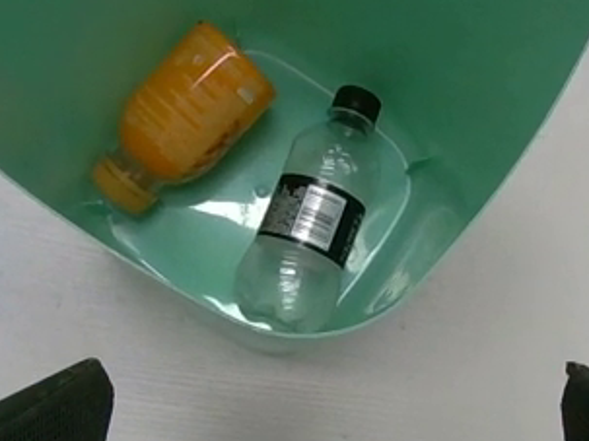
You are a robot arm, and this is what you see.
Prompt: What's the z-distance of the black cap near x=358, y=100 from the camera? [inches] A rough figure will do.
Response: Around 19in.

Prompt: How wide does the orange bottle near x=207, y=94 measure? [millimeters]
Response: Around 60mm.

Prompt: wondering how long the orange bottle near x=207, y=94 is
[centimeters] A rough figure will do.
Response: Around 12cm.

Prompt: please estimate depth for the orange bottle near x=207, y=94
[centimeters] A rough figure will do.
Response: Around 43cm.

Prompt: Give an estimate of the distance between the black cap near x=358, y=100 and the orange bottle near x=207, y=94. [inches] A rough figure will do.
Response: Around 4in.

